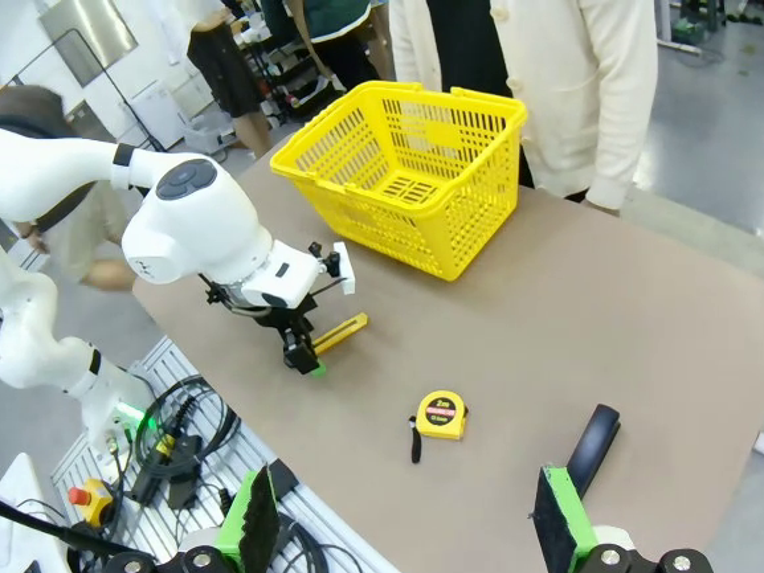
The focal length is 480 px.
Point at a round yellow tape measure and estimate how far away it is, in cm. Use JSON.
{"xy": [442, 410], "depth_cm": 58.3}
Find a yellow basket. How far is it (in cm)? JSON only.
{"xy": [407, 168], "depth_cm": 89.1}
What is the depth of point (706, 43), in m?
2.460
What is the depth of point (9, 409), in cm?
243.5
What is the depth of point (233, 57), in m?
2.157
